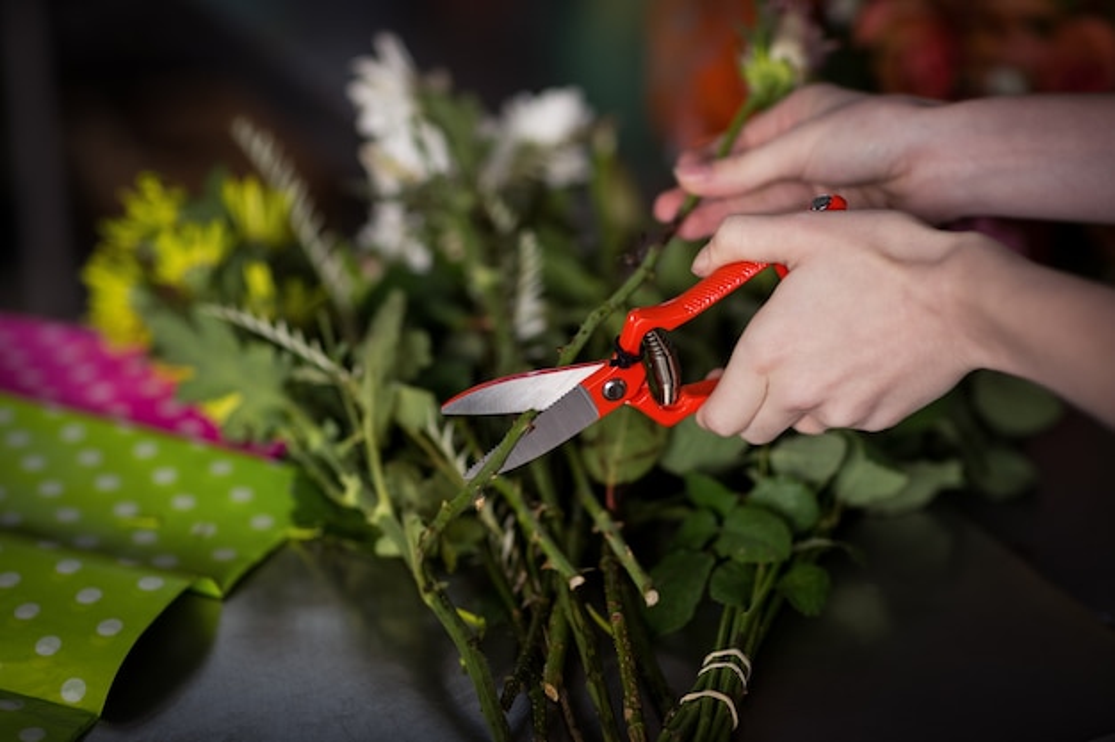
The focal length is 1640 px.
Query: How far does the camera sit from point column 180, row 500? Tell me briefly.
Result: It's roughly 28.0 in from the lens.
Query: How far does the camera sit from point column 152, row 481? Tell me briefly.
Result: It's roughly 28.5 in from the lens.
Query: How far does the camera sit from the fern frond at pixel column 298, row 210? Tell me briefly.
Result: It's roughly 32.1 in from the lens.
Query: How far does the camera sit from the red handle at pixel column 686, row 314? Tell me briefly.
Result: It's roughly 21.9 in from the lens.
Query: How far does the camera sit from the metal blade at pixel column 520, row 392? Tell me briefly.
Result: It's roughly 22.2 in from the lens.
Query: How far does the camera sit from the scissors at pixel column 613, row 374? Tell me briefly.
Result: It's roughly 22.1 in from the lens.
